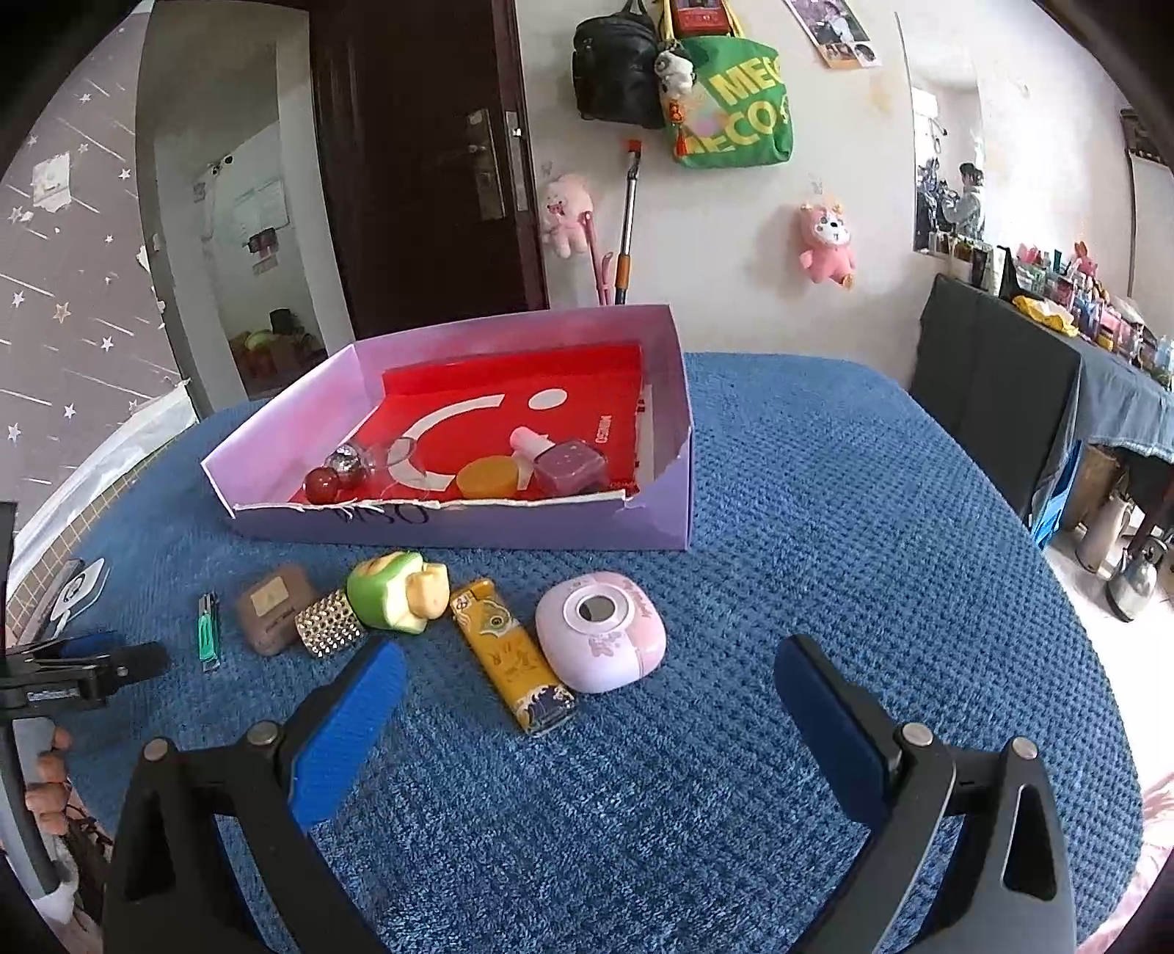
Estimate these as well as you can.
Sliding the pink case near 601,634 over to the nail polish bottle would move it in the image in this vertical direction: up.
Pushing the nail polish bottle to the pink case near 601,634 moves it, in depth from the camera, closer
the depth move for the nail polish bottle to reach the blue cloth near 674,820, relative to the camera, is closer
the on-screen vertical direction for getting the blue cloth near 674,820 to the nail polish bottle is up
